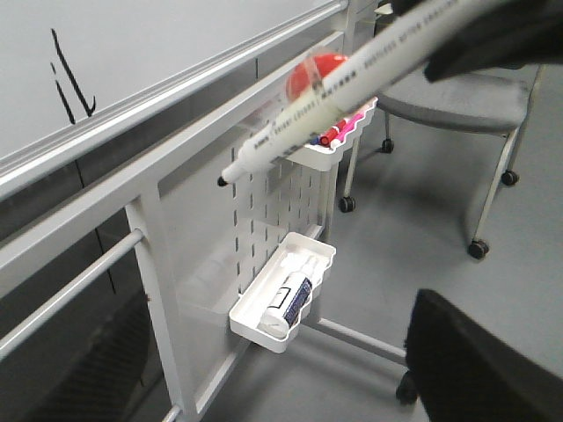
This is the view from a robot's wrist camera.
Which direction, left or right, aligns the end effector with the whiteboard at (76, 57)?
The answer is left.
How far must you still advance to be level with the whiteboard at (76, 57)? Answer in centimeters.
17.2 cm more.
